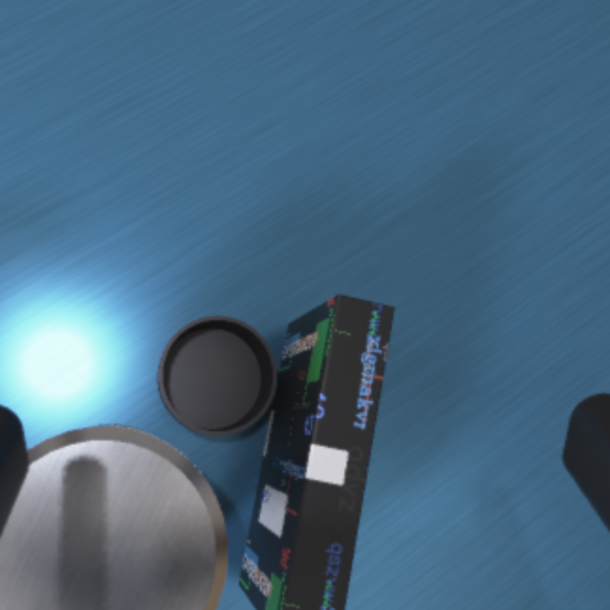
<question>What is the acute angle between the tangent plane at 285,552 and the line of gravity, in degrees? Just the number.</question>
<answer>1</answer>
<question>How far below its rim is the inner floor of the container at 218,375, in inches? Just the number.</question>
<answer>1</answer>
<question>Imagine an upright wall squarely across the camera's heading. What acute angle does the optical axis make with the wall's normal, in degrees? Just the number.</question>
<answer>73</answer>
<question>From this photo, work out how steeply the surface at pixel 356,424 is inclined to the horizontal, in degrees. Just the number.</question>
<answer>0</answer>
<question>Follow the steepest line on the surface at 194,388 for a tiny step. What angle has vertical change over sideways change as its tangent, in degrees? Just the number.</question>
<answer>0</answer>
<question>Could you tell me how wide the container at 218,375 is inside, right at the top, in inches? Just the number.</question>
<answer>2</answer>
